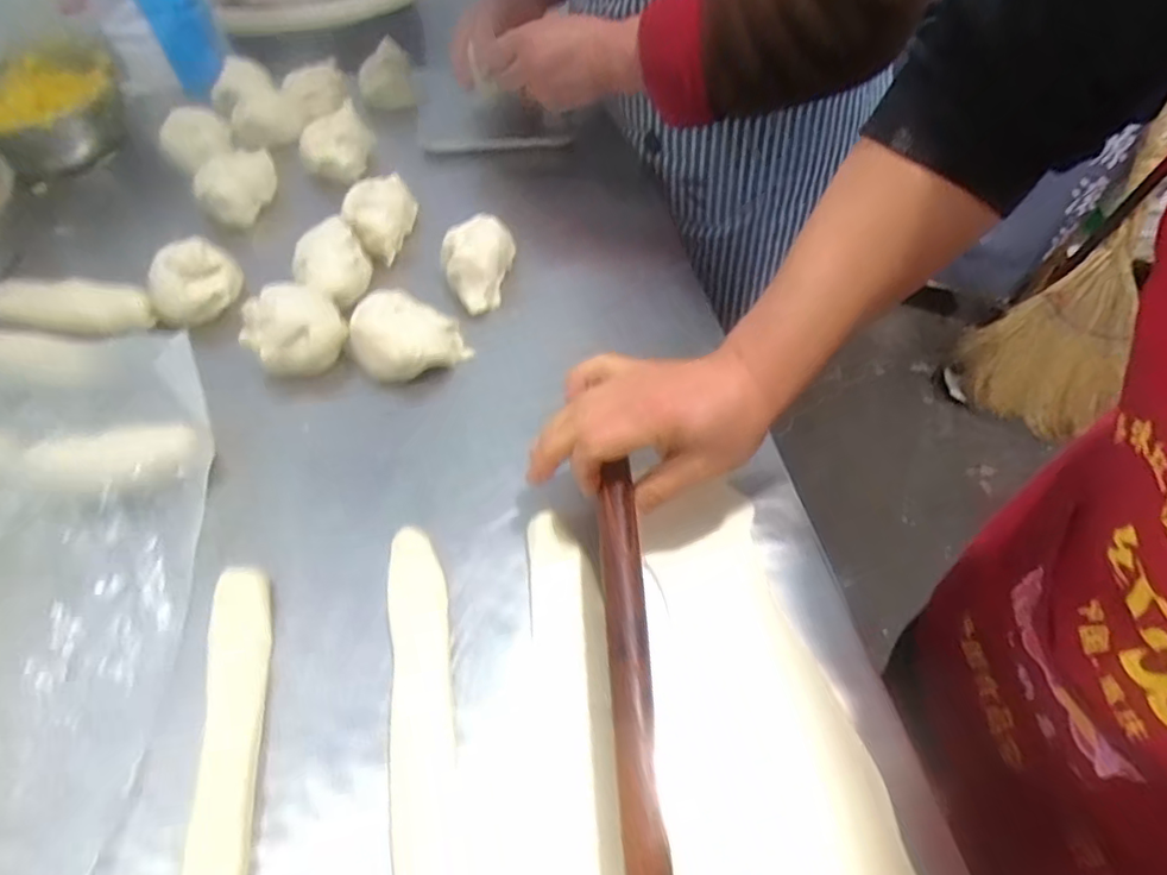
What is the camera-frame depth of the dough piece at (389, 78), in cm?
76.7
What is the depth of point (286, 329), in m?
0.523
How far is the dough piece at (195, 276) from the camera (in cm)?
57.4
